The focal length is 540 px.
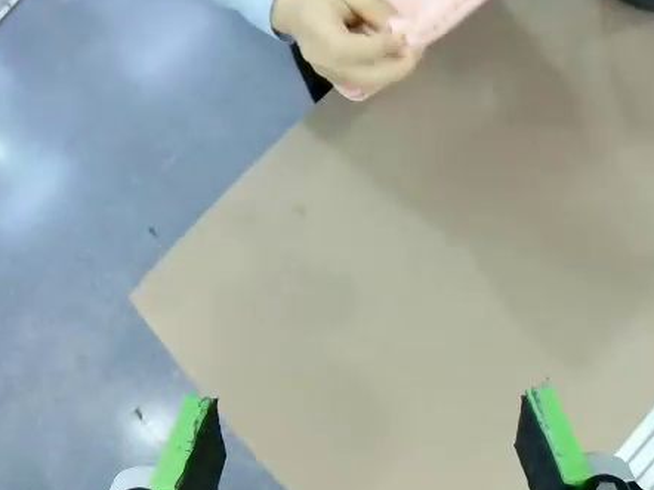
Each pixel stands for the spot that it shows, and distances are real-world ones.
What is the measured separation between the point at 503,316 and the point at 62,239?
1.77 m

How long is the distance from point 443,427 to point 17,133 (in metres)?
2.31

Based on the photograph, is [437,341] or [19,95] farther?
[19,95]

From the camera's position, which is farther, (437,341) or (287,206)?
(287,206)

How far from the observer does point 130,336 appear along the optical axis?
169.7cm

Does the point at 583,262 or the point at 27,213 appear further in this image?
the point at 27,213

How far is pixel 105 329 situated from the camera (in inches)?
68.02

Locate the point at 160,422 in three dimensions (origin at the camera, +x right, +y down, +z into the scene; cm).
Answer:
(-53.6, 55.8, 159.1)

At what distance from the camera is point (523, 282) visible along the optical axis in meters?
0.61

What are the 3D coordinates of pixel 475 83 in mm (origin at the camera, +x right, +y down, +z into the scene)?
(203, -225, 701)

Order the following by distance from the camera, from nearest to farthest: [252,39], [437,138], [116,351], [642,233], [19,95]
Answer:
1. [642,233]
2. [437,138]
3. [116,351]
4. [252,39]
5. [19,95]

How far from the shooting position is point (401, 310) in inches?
24.97

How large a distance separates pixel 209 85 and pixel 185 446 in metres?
1.97

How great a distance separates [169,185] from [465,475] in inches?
60.31

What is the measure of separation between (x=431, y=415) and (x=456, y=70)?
0.46m

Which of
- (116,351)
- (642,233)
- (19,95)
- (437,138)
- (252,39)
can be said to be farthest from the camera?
(19,95)

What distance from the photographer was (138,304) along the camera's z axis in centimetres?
71.8

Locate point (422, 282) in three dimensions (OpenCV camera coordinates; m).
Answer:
(0.115, 0.045, 0.639)

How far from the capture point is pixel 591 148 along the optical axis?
0.64 m

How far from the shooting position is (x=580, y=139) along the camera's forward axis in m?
0.64

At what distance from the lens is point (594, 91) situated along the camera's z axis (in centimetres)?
65.8

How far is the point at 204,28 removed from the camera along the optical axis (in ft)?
6.67

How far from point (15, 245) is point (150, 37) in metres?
1.02
